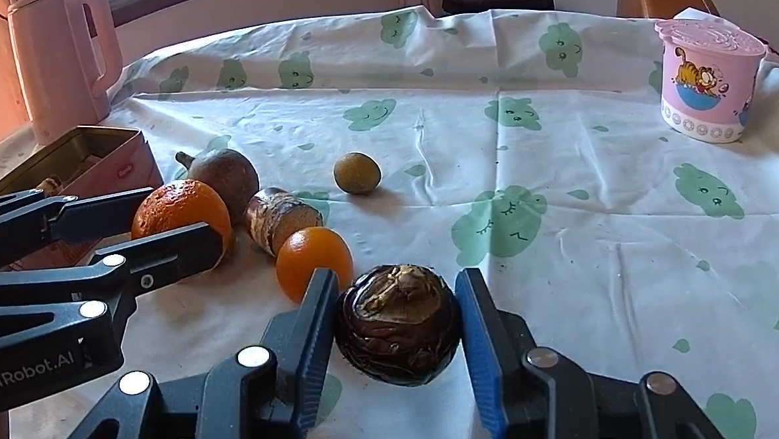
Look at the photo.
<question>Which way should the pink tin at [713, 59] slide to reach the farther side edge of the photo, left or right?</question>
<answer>left</answer>
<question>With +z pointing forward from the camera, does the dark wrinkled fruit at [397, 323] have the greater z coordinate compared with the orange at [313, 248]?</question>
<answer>no</answer>
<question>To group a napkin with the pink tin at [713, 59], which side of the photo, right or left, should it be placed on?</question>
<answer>right</answer>
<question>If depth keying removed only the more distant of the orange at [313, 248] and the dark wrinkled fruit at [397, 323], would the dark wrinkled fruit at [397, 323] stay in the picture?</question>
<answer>yes</answer>
